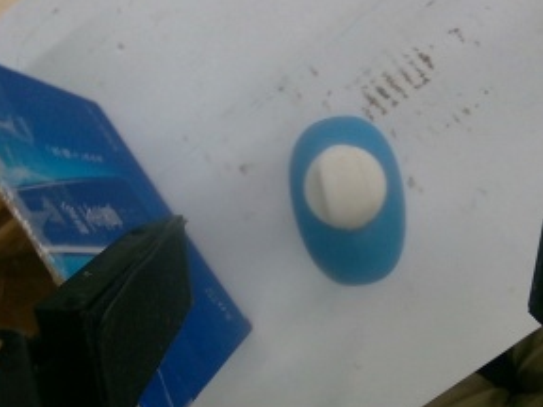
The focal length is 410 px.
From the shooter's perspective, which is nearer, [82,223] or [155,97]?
[82,223]

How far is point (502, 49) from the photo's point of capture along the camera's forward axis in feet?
1.054

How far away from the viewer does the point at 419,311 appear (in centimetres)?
33.6

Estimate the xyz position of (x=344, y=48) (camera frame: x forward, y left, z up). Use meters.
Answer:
(0.346, -0.062, 0.133)

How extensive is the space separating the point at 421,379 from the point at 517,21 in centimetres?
31.3

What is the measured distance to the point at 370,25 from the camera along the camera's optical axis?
341 millimetres

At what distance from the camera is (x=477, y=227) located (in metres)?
0.327

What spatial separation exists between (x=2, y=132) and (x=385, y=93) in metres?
0.267

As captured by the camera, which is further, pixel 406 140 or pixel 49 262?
pixel 406 140

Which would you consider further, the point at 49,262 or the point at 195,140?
the point at 195,140

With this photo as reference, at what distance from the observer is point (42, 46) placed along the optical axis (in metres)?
0.396

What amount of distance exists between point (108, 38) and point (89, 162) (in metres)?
0.146

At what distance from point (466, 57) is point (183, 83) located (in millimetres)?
244

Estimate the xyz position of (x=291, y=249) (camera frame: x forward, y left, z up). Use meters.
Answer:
(0.355, -0.018, -0.040)

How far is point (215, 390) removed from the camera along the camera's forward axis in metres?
0.368

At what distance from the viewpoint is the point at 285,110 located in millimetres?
356

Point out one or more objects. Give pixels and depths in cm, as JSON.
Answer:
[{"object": "bottle", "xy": [347, 251], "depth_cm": 17.8}]

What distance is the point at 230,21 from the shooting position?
1.193ft
